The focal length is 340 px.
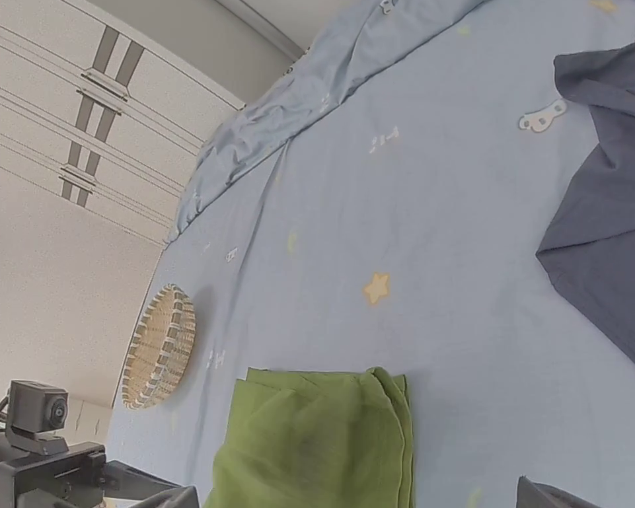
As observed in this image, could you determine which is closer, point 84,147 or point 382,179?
point 382,179

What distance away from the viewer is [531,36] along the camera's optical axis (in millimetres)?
350

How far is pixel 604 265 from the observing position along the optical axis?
7.14 inches

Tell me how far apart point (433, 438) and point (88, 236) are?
9.319ft

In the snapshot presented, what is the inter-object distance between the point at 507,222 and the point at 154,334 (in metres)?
0.79

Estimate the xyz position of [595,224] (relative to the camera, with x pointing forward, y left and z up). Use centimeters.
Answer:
(19.6, -19.0, 2.9)

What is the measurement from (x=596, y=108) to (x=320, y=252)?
0.34m

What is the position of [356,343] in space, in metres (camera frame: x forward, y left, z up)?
(0.326, -0.038, -0.087)

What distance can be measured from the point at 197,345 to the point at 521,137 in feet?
2.06

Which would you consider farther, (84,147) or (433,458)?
(84,147)

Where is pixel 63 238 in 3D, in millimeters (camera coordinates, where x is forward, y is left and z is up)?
(2296, 1903, 187)

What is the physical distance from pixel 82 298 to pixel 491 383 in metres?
3.08

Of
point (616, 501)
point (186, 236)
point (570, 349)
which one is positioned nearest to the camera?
point (616, 501)

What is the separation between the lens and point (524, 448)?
166 millimetres

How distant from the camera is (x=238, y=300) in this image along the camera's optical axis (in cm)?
59.0

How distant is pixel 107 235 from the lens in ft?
8.01

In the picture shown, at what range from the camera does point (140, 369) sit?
0.72 meters

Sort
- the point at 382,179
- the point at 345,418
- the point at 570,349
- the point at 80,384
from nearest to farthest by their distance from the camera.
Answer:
the point at 570,349 → the point at 345,418 → the point at 382,179 → the point at 80,384

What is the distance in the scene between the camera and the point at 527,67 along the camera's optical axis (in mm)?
331

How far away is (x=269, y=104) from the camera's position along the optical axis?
0.84m

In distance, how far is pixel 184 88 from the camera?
1370mm

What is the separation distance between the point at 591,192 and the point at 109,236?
286.6 centimetres

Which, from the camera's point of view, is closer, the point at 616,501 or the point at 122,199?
the point at 616,501
